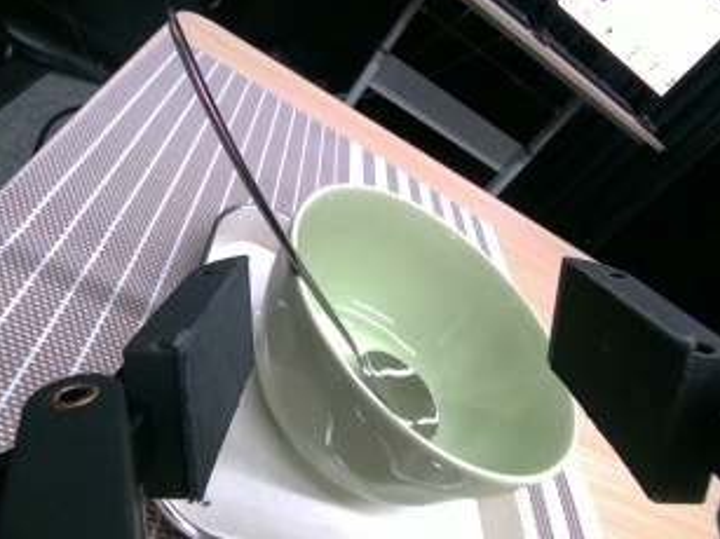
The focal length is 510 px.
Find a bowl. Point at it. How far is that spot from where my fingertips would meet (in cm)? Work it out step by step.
Where the fingertips would meet: at (401, 291), depth ≈ 11.4 cm
Bowl: at (430, 305), depth ≈ 23.2 cm
Ahead = object depth − fingertip depth = 23.2 − 11.4 = 11.8 cm
Right of the fingertips ≈ 2.3 cm
Down from the fingertips ≈ 1.4 cm
Total distance = √(ahead² + right² + down²) = √(11.8² + 2.3² + 1.4²) = 12.1 cm
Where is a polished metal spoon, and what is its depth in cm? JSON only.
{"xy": [388, 376], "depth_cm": 21.1}
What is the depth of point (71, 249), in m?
0.190
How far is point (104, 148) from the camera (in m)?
0.239
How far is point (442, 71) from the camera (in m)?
2.182
